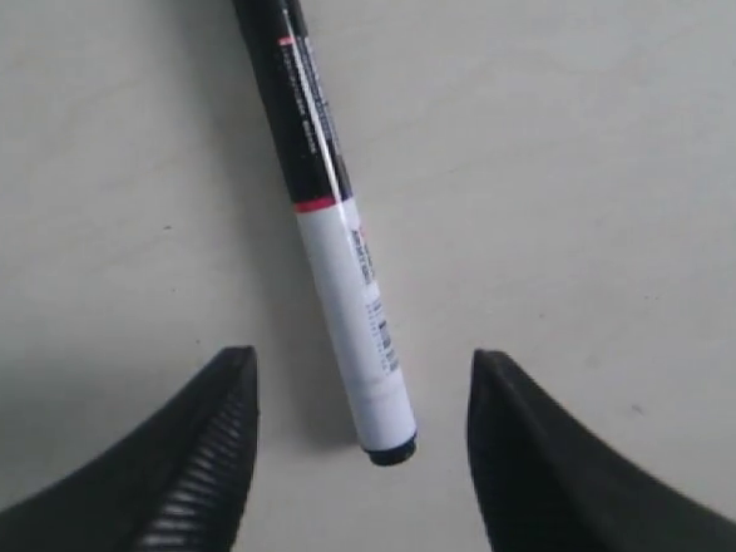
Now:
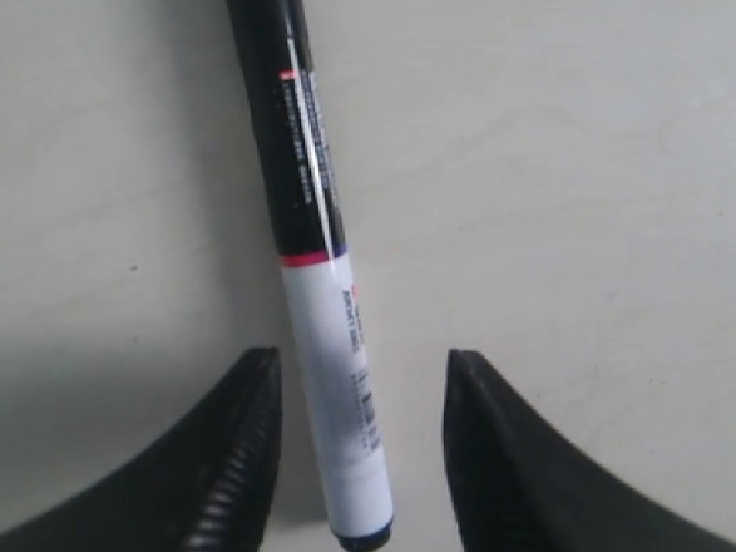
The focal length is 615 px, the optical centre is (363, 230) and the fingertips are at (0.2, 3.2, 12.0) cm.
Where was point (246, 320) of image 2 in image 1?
[269, 263]
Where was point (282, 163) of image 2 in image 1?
[287, 120]
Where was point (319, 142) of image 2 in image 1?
[318, 99]
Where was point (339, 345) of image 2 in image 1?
[352, 279]
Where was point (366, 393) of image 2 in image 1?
[381, 320]
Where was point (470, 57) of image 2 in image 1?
[455, 10]
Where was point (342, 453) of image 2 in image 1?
[364, 374]
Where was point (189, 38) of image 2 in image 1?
[195, 16]
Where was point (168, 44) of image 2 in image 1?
[177, 23]
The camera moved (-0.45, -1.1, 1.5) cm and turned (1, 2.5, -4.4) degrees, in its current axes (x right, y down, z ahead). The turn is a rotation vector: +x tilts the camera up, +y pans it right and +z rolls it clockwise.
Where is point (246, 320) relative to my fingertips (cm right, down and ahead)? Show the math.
In image 1: (269, 263)
Lens distortion: small
Without the rotation = (269, 263) rotated by (-1, -2.5, 4.4) degrees = (239, 266)
Parallax in y = 266 − 320 = -54 px
Pixels from centre = 266 − 230 = 36 px
Depth = (focal length × move down − pixels from centre × move ahead) / parallax = (615 × (-1.1) − 36 × 1.5) / (-54) = (-676.5 − 54) / (-54) = -730.5 / (-54) = 13.5 cm
Right of the camera = (x − centre x) × depth / focal length = (246 − 363) × 13.5 / 615 = -2.6 cm
Down from the camera = (y − centre y) × depth / focal length = (320 − 230) × 13.5 / 615 = 2.0 cm
Offset = (right, down, depth) − fingertips = (-2.6, 2.0, 13.5) − (0.2, 3.2, 12.0) = (-2.8, -1.2, 1.5) cm
Is that point where the fingertips would close? no
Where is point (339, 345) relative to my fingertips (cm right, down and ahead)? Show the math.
In image 1: (352, 279)
Lens distortion: small
Without the rotation = (352, 279) rotated by (-1, -2.5, 4.4) degrees = (321, 288)
Parallax in y = 288 − 345 = -57 px
Pixels from centre = 288 − 230 = 58 px
Depth = (focal length × move down − pixels from centre × move ahead) / parallax = (615 × (-1.1) − 58 × 1.5) / (-57) = (-676.5 − 87) / (-57) = -763.5 / (-57) = 13.4 cm
Right of the camera = (x − centre x) × depth / focal length = (339 − 363) × 13.4 / 615 = -0.5 cm
Down from the camera = (y − centre y) × depth / focal length = (345 − 230) × 13.4 / 615 = 2.5 cm
Offset = (right, down, depth) − fingertips = (-0.5, 2.5, 13.4) − (0.2, 3.2, 12.0) = (-0.7, -0.7, 1.4) cm
Is that point where the fingertips would close? no
